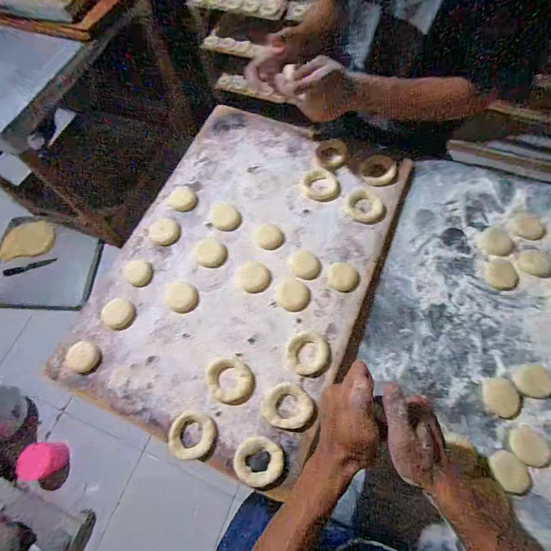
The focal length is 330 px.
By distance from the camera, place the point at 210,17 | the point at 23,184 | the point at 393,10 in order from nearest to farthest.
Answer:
the point at 23,184
the point at 393,10
the point at 210,17

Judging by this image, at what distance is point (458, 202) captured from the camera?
613 mm

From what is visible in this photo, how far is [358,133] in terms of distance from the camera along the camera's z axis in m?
0.62

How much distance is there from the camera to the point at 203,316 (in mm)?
534

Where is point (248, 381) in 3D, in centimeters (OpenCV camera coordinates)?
(-4.0, 15.7, 49.0)

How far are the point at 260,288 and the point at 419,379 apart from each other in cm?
28.3

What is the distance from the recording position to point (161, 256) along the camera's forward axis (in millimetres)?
581

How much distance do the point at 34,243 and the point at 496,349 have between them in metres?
0.72

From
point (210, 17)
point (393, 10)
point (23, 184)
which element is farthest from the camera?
point (210, 17)

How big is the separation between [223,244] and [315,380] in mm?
273

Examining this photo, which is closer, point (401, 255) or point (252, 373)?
point (252, 373)

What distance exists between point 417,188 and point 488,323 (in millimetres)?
271

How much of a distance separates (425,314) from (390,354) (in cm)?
9.1

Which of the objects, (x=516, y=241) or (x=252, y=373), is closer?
(x=252, y=373)

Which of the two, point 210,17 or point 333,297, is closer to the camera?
point 333,297

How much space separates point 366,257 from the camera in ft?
1.86

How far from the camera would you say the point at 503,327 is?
0.52 metres

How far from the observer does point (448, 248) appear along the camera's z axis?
1.904ft

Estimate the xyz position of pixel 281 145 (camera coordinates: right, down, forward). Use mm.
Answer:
(12, -267, 678)

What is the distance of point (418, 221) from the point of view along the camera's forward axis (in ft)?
1.98

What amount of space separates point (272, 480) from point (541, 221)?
2.022 ft

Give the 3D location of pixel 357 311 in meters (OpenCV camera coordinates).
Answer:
(0.131, 0.057, 0.530)

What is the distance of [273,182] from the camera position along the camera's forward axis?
634 millimetres
